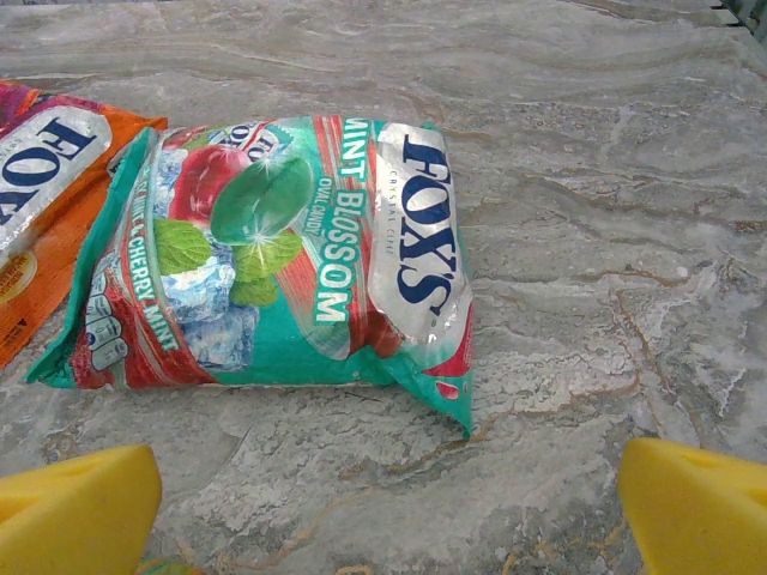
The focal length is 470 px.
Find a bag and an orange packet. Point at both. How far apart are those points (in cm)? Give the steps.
Bag: at (278, 252), depth ≈ 14.8 cm
Orange packet: at (62, 143), depth ≈ 20.3 cm
Gap in the image plane ≈ 12.0 cm
Depth gap = 20.3 − 14.8 = 5.5 cm
Total distance = √(gap in the image plane² + depth gap²) = √(12.0² + 5.5²) = 13.2 cm
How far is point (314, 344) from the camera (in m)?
0.141
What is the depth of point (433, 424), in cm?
15.6
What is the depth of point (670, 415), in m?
0.155
